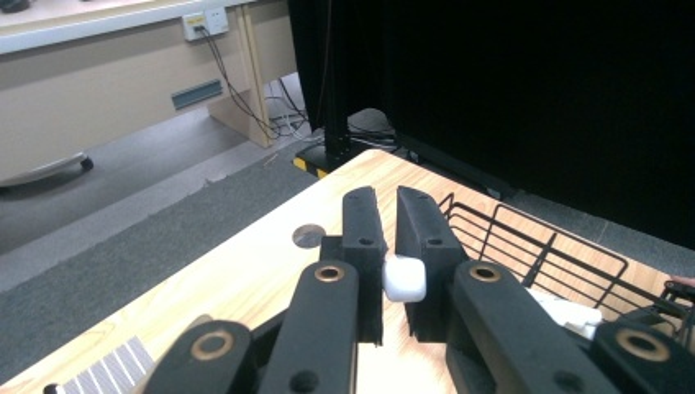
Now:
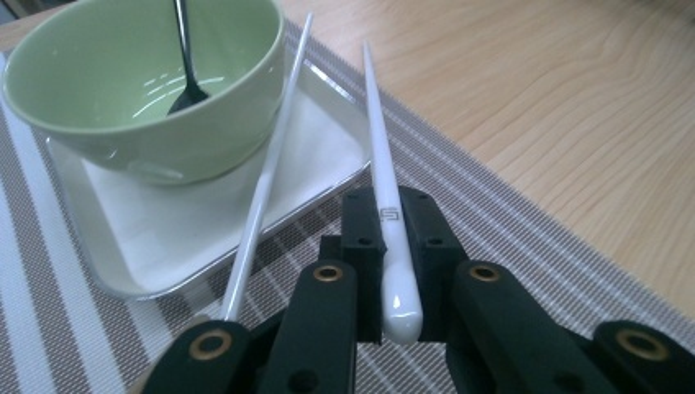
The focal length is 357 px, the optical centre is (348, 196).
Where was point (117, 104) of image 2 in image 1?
out of view
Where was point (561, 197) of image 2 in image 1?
out of view
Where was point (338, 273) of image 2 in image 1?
on the gripper
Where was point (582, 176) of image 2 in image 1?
out of view
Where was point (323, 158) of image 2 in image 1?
out of view
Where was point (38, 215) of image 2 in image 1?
out of view
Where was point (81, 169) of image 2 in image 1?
out of view
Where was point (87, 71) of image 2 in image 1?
out of view
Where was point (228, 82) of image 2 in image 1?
out of view
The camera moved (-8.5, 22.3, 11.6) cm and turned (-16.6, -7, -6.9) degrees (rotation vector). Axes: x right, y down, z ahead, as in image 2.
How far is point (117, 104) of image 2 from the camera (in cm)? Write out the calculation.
In image 1: out of view, so can't triangulate
Depth by eye ≈ 19.8 cm
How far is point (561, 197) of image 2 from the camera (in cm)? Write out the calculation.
In image 1: out of view, so can't triangulate
Depth by eye ≈ 18.7 cm
